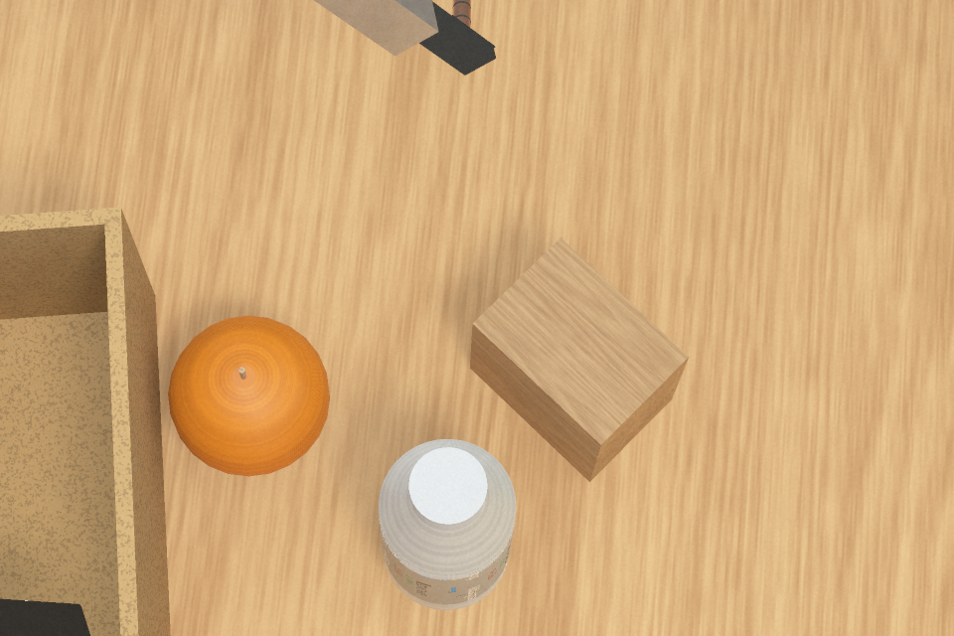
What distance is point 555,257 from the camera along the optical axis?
0.97 metres

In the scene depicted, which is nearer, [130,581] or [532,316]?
[130,581]

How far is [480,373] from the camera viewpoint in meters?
1.02

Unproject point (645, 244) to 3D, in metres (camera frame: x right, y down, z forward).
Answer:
(0.076, -0.033, 1.044)

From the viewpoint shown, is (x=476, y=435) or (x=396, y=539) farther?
(x=476, y=435)

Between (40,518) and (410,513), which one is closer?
(410,513)

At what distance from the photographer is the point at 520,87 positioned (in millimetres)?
1064

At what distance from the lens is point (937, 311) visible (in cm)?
103.7

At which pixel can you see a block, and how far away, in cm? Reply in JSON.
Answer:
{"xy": [575, 359], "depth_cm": 95.5}

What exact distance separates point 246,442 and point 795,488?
24.2 centimetres

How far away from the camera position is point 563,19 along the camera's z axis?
1074 mm

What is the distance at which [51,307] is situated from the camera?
1.01 metres

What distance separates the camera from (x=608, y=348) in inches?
37.66

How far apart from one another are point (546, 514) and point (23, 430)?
0.23 m

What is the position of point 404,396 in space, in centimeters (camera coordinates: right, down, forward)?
(-3.2, 3.4, 102.1)

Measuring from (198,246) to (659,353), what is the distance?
0.22 m

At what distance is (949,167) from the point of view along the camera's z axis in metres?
1.06

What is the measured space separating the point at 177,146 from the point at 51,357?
11.3 cm
